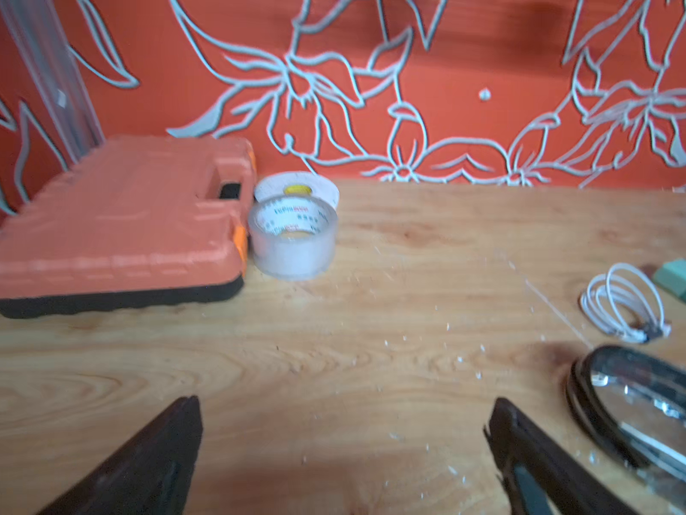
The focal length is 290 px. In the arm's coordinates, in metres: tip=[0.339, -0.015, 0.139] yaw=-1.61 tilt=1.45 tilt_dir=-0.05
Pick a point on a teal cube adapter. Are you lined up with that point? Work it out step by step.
Teal cube adapter: pixel (681, 277)
Going straight down, the gripper lands: below the image
Error right in the image ≈ 0.390 m
Error up in the image ≈ 0.205 m
Image right, in the arm's axes = (cos(yaw), sin(yaw)) = (cos(-1.61), sin(-1.61)) = (-0.039, -0.999)
Image up, in the arm's axes = (-sin(yaw), cos(yaw)) = (0.999, -0.039)
Move = error right * image right + error up * image up = 0.390 * (-0.039, -0.999) + 0.205 * (0.999, -0.039) = (0.190, -0.398) m
Goal = tip + move = (0.339, -0.015) + (0.190, -0.398) = (0.529, -0.413) m
Distance to move = sqrt(0.190^2 + (-0.398)^2) = 0.441 m
Lined up (within 0.02 m)? 0.441 >= 0.02, so no
